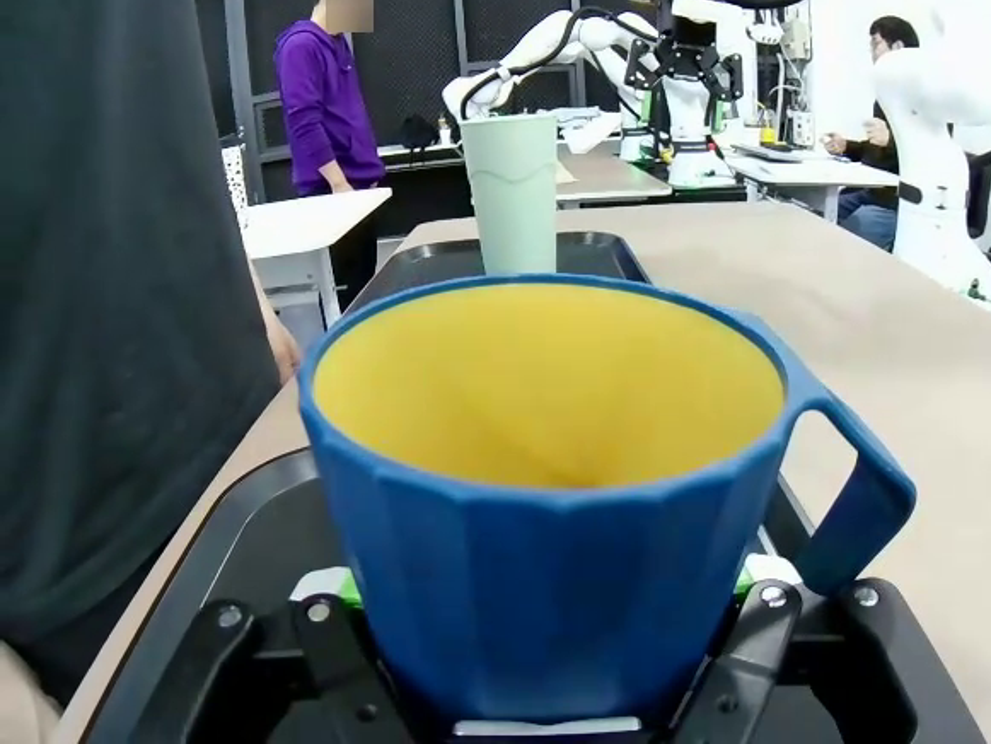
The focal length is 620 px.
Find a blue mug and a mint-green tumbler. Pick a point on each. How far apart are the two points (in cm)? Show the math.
Blue mug: at (563, 507), depth ≈ 6.0 cm
Mint-green tumbler: at (514, 191), depth ≈ 52.0 cm
Difference across the image ≈ 15.0 cm
Depth difference = 52.0 - 6.0 = 46.0 cm
Total distance = √(difference across the image² + depth difference²) = √(15.0² + 46.0²) = 48.4 cm
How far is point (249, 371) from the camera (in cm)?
41.8
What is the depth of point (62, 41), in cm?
22.0
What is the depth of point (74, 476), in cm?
25.4
